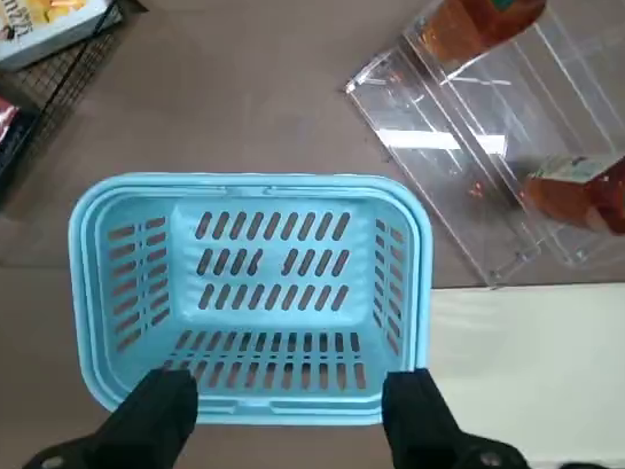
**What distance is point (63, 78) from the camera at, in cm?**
Roughly 50.6cm.

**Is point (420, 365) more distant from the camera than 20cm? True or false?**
True.

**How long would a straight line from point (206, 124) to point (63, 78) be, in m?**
Roughly 0.164m.

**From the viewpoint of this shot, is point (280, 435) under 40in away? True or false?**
True.

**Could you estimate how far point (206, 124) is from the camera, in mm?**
Roughly 553mm.

